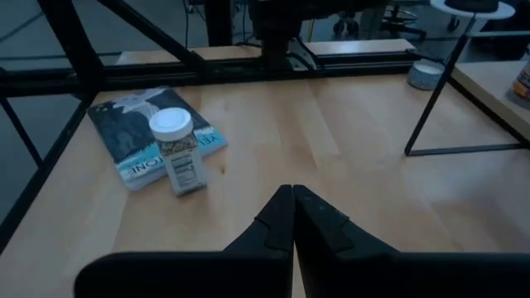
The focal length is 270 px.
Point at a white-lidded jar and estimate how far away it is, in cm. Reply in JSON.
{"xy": [170, 122], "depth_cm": 29.0}
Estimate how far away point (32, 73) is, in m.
0.541
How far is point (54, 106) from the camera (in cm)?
50.5
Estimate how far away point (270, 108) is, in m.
0.494
